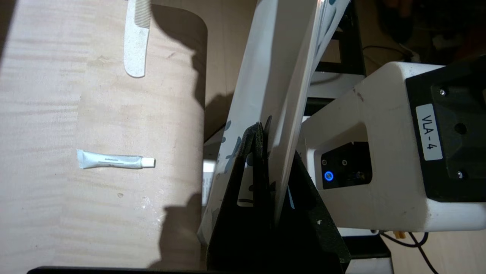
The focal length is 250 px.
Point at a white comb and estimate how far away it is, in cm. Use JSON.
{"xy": [139, 14], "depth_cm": 29.5}
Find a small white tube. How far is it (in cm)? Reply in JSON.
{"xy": [90, 160], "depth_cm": 24.0}
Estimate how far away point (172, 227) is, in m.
0.25
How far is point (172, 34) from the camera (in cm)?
30.1
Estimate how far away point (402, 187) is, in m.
0.19
